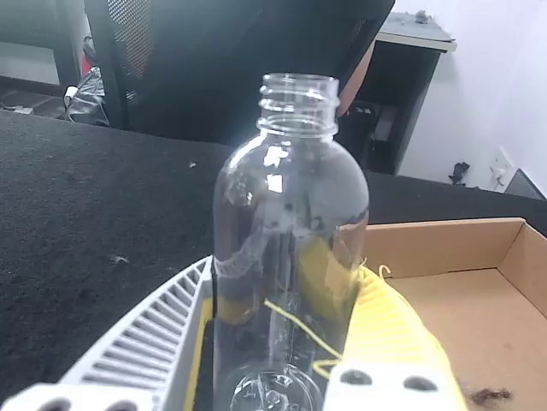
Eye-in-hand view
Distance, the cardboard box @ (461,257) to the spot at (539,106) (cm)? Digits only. 135.8
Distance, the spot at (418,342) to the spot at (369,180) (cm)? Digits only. 35.4
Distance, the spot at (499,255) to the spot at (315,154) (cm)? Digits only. 29.3
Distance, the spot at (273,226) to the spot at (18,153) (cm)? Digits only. 38.9
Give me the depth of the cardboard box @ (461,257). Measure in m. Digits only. 0.312
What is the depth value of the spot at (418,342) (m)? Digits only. 0.087
